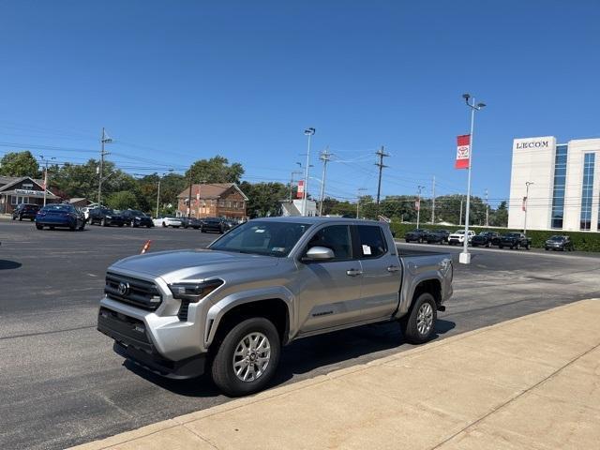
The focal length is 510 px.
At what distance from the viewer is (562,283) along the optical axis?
19.0 metres

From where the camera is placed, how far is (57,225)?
30266 mm

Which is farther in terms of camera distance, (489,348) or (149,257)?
(489,348)

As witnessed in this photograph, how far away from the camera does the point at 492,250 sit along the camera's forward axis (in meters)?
44.8

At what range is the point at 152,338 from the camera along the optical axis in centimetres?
438

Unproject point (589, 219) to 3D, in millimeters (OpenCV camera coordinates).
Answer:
(44571, -795, 78812)

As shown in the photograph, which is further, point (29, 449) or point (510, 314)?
point (510, 314)

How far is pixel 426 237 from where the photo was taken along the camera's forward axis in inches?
2272

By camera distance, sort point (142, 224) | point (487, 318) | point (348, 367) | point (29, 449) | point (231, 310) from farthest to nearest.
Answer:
1. point (142, 224)
2. point (487, 318)
3. point (348, 367)
4. point (231, 310)
5. point (29, 449)

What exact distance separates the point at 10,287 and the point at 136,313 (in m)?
6.96

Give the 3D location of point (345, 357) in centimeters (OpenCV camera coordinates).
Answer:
(58, 168, 647)

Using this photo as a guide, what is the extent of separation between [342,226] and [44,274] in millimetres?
9029

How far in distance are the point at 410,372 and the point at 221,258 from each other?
239 centimetres

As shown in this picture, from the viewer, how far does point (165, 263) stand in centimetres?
484

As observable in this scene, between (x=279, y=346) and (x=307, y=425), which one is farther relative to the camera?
(x=279, y=346)

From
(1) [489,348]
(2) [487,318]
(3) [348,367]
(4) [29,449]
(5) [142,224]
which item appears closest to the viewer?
(4) [29,449]

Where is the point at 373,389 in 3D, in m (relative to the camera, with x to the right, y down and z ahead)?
(0.71, 1.58, 4.92)

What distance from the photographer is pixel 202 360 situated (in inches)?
178

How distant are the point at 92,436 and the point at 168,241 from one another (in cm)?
2556

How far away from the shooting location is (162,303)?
14.5 feet

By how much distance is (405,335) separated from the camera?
715cm

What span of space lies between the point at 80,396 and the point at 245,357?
1.54 metres

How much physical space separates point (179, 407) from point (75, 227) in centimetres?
2984
